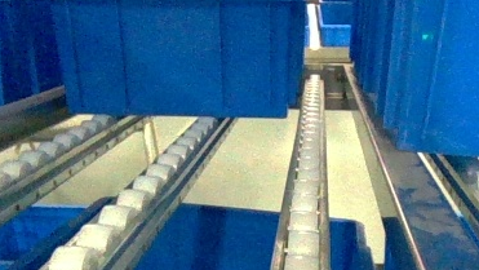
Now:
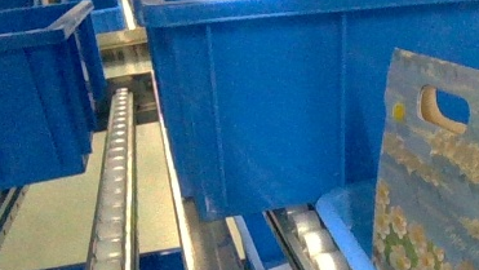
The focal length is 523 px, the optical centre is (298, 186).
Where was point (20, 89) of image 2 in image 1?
[254, 38]
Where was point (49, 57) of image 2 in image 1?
[286, 12]
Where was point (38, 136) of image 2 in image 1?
[256, 80]
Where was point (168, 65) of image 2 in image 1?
[406, 4]
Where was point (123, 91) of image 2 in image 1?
[316, 77]
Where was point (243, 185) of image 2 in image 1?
[440, 128]
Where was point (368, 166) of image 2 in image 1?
out of view
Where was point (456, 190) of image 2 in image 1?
out of view
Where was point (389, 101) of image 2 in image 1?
out of view
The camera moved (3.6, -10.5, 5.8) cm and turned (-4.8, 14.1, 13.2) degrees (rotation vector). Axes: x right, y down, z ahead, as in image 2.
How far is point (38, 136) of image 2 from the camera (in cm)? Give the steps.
Same point in image 1: (256, 80)
Lens distortion: small
Without the rotation = (256, 80) rotated by (4.8, -14.1, -13.2) degrees = (89, 55)
Shift in y = 55 − 136 = -81 px
Pixels from centre = 55 − 186 = -131 px
Depth = (focal length × move down − pixels from centre × move ahead) ÷ shift = (523 × (-10.5) − (-131) × 5.8) ÷ (-81) = (-5491.5 − (-759.8)) ÷ (-81) = -4731.7 ÷ (-81) = 58.4 cm
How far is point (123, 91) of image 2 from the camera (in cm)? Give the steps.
Same point in image 1: (316, 77)
Lens distortion: small
Without the rotation = (316, 77) rotated by (4.8, -14.1, -13.2) degrees = (153, 41)
Shift in y = 41 − 91 = -50 px
Pixels from centre = 41 − 186 = -145 px
Depth = (focal length × move down − pixels from centre × move ahead) ÷ shift = (523 × (-10.5) − (-145) × 5.8) ÷ (-50) = (-5491.5 − (-841)) ÷ (-50) = -4650.5 ÷ (-50) = 93.0 cm
